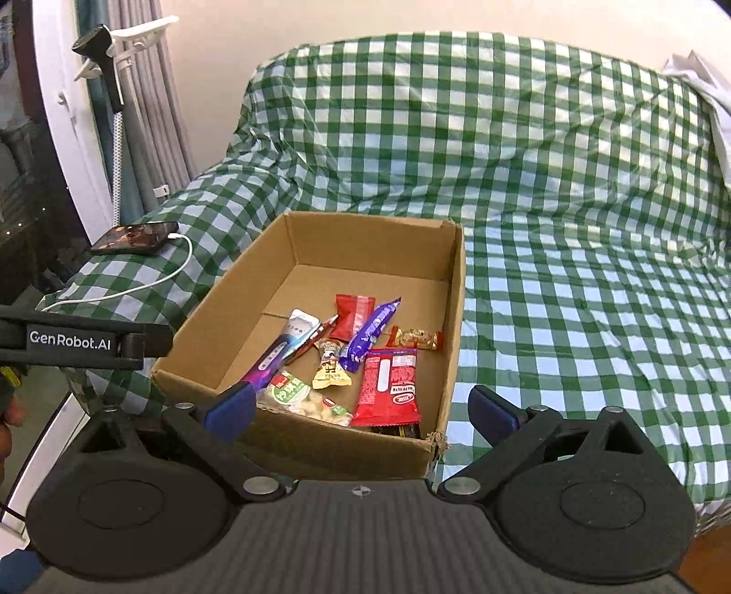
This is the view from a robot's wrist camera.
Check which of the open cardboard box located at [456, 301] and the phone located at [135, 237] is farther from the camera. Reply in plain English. The phone is deeper.
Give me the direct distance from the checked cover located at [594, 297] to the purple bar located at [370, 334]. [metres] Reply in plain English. Close to 0.402 m.
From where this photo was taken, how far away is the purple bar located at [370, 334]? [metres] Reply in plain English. Approximately 0.414 m.
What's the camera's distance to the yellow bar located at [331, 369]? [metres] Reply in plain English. About 0.352 m from the camera.
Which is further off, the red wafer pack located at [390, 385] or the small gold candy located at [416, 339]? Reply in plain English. The more distant is the small gold candy.
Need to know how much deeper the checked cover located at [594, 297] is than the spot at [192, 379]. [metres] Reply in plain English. by 0.150 m
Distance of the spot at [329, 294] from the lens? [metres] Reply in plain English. It's 0.517 m away.
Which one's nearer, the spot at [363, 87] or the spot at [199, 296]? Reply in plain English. I'd say the spot at [199, 296].
